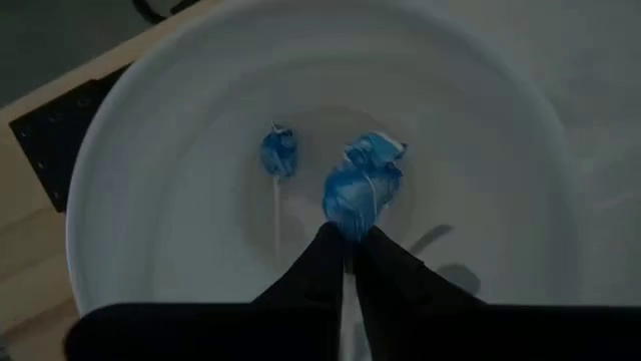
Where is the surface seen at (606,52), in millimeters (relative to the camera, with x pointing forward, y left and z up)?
(186, -165, 76)

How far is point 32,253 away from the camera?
21.9 centimetres

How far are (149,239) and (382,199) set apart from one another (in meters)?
0.087

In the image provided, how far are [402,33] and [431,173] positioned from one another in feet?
0.390

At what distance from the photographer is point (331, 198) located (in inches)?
3.76

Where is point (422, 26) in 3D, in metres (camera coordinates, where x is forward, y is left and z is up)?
(0.091, -0.028, 0.044)

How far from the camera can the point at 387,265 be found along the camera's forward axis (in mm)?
75

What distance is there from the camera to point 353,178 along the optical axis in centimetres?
9.6

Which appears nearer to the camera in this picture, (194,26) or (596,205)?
(194,26)

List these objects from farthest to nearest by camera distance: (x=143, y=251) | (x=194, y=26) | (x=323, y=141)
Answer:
(x=323, y=141) > (x=143, y=251) > (x=194, y=26)

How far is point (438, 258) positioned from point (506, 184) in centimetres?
6.1

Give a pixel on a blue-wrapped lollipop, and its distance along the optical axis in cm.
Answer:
(363, 181), 9.6 cm

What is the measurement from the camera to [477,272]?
0.205 m

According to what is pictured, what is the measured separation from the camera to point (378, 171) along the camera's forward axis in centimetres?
10.0

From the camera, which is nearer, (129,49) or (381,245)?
(381,245)

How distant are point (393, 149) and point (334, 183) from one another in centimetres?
2.3

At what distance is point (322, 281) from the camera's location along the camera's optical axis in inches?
2.61

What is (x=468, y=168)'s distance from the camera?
197 mm
